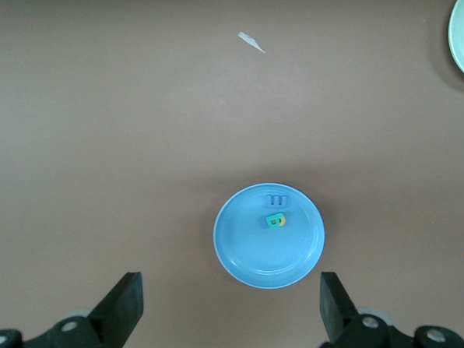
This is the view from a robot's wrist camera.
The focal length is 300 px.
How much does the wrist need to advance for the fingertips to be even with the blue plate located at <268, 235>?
About 38.6 cm, forward only.
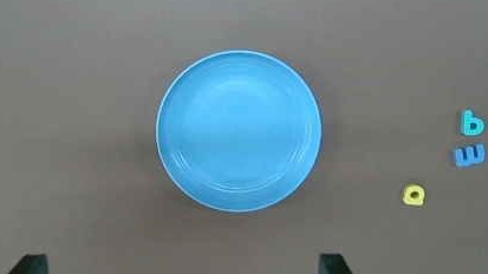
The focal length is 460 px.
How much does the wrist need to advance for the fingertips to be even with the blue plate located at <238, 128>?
About 40.3 cm, forward only.
